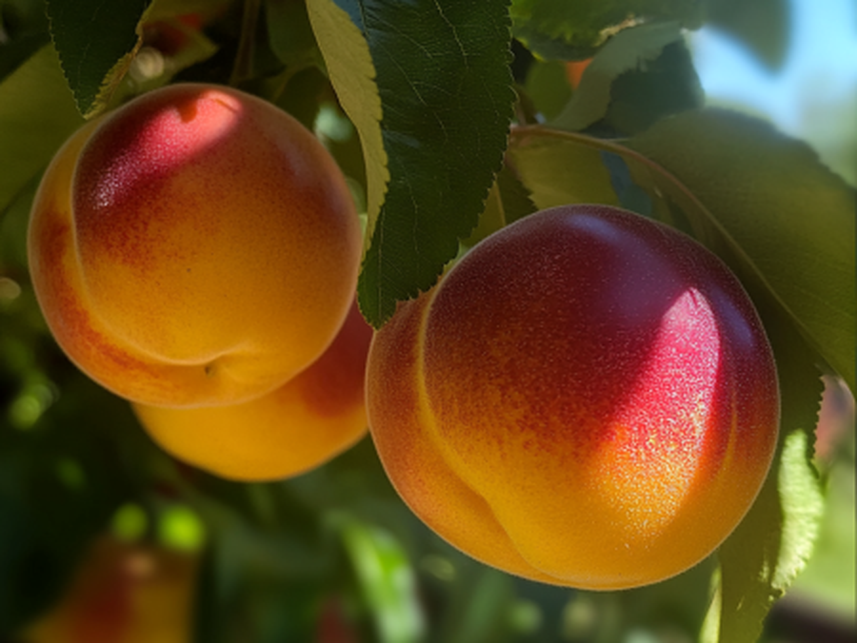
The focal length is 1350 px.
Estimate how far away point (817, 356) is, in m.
0.25
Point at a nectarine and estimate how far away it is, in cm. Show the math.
Pixel: (577, 400)
Endpoints: (368, 396), (776, 404)
Size in the image = √((776 − 368)² + (404 − 396)²) = 408 px
Real size ≈ 6.6 cm
Distance from the camera = focal length × real size ÷ size in the image = 1350 × 6.6 ÷ 408 = 21.8 cm
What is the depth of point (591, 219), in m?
0.23
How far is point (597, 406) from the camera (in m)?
0.21
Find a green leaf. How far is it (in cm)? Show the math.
Pixel: (614, 69)
Endpoints: (560, 128), (665, 23)
Size in the image = √((665 − 560)² + (128 − 23)²) = 148 px
Real size ≈ 3.2 cm
Distance from the camera = focal length × real size ÷ size in the image = 1350 × 3.2 ÷ 148 = 29.2 cm
